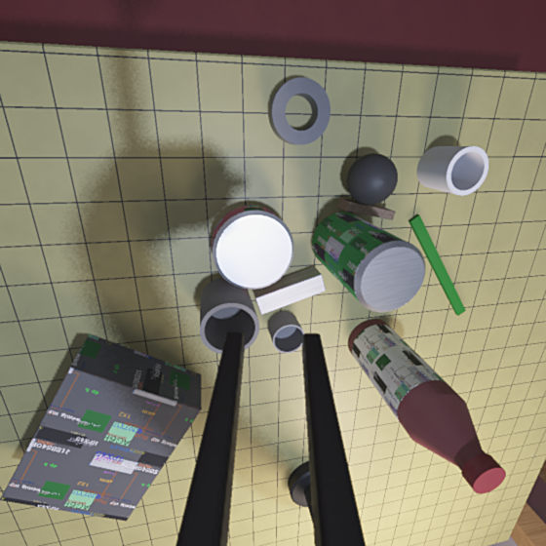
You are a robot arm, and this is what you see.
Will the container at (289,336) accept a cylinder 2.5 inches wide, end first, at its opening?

No

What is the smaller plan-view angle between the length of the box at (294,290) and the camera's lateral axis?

About 17 degrees

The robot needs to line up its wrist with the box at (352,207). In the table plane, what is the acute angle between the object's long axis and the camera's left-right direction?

About 13 degrees

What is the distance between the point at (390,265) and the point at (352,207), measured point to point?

About 4.0 inches

